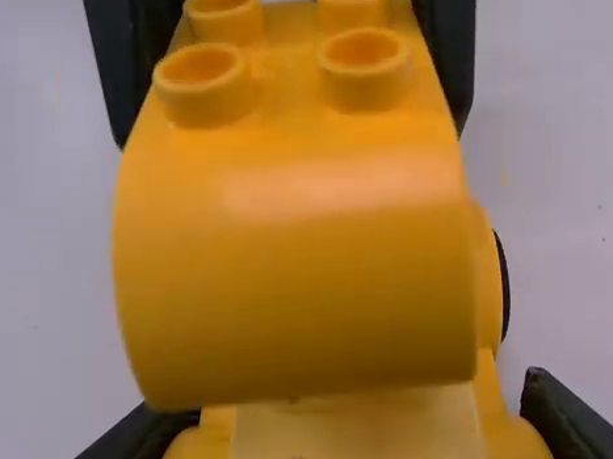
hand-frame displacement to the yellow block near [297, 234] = 6 millimetres left, 51 millimetres up, 30 millimetres back
